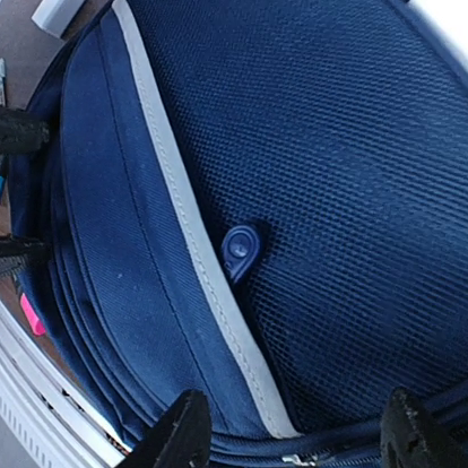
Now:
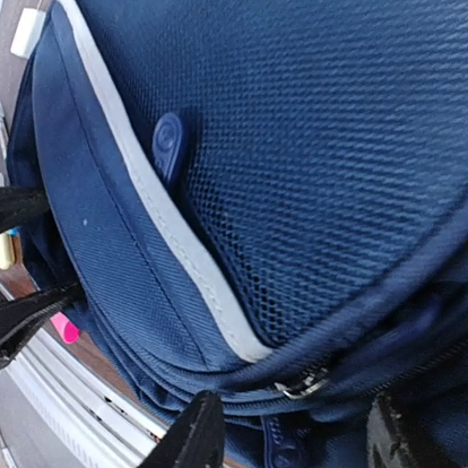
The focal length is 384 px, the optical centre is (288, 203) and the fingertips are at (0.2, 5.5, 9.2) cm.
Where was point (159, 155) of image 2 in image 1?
[230, 259]
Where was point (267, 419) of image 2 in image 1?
out of view
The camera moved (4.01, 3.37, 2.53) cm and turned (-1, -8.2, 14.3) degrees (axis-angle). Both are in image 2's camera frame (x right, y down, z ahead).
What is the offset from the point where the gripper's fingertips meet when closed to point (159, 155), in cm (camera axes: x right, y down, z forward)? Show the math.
In image 1: (230, 259)
Lens distortion: small
Corrected for the turn = (230, 259) rotated by (1, 8.2, -14.3) degrees = (299, 257)
Parallax in x = 299 − 159 = 140 px
Pixels from centre = 299 − 288 = 11 px
Depth = (focal length × move right − pixels from centre × move ahead) ÷ parallax = (384 × 4.01 − 11 × 2.53) ÷ 140 = (1539.84 − 27.83) ÷ 140 = 1512.01 ÷ 140 = 10.8 cm
Right of the camera ≈ -3.8 cm
Down from the camera ≈ -1.4 cm
From the fingertips = (right, down, depth) − fingertips = (-3.8, -1.4, 10.8) − (0.2, 5.5, 9.2) = (-4.0, -6.9, 1.6) cm
Is that point where the fingertips would close? no
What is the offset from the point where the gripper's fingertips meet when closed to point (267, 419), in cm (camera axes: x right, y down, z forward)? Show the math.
In image 1: out of view, so can't triangulate
Depth by eye ≈ 10.0 cm
Right of the camera ≈ -0.6 cm
Down from the camera ≈ 6.3 cm
From the fingertips = (right, down, depth) − fingertips = (-0.6, 6.3, 10.0) − (0.2, 5.5, 9.2) = (-0.8, 0.8, 0.8) cm
Is that point where the fingertips would close? maybe
